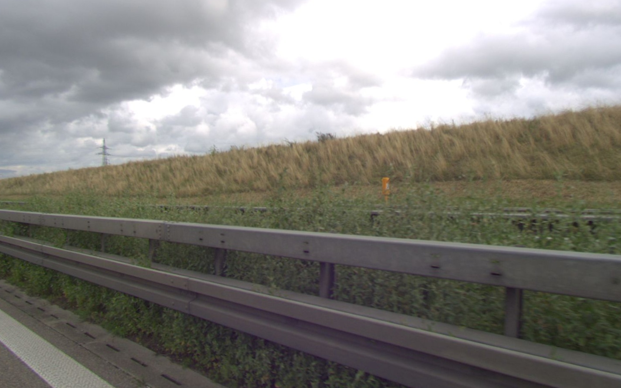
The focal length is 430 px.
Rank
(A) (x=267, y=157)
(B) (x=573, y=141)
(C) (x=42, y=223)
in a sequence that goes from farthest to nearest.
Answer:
(A) (x=267, y=157)
(B) (x=573, y=141)
(C) (x=42, y=223)

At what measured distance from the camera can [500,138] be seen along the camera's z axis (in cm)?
2586

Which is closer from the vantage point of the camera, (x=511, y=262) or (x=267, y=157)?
(x=511, y=262)

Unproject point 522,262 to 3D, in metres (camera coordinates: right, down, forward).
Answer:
(1.02, 0.32, 2.04)

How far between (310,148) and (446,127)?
12.3m

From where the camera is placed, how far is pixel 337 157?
3299 cm

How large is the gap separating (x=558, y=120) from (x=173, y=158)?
4551 cm

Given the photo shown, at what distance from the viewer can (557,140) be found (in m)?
22.9

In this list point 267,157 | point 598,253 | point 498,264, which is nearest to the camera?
point 498,264

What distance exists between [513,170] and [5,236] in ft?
71.9

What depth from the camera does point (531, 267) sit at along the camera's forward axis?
6.56 ft

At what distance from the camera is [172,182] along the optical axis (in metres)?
47.4

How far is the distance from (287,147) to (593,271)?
129ft

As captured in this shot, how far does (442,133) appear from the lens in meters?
29.3

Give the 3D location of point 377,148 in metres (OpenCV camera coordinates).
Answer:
(4.91, -3.21, 31.33)

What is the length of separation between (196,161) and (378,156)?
27597mm

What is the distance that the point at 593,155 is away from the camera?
20929 mm

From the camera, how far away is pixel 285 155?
38370 mm

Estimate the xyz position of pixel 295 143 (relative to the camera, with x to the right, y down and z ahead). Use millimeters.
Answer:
(-1432, -4672, 41241)

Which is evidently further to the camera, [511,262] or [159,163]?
[159,163]

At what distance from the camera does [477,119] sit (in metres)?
28.9

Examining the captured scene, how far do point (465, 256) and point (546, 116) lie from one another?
2728 centimetres
